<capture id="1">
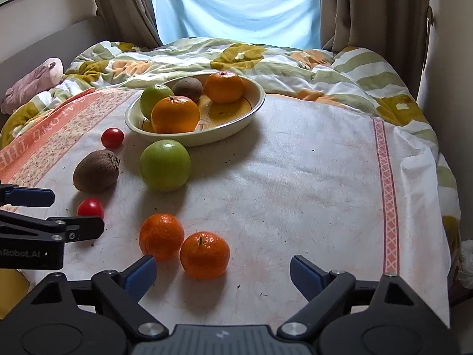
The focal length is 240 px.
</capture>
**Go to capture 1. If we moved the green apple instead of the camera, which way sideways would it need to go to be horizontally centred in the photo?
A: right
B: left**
A

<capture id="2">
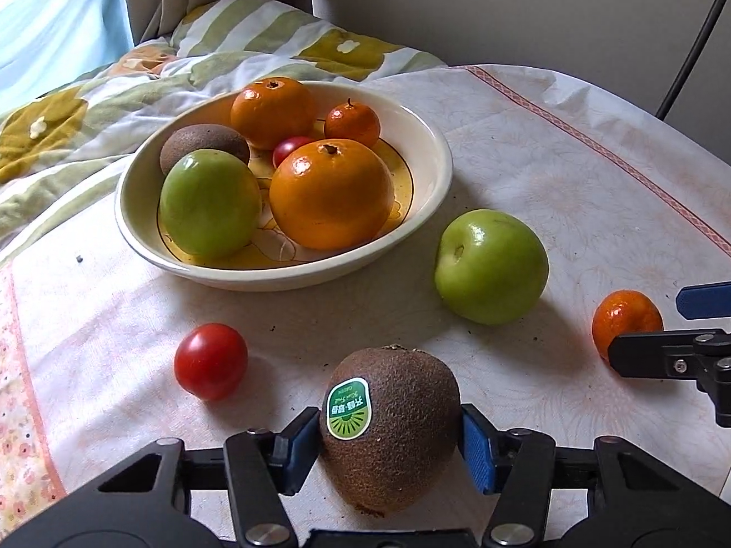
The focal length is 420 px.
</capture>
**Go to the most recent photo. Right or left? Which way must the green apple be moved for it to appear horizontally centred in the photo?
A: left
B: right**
A

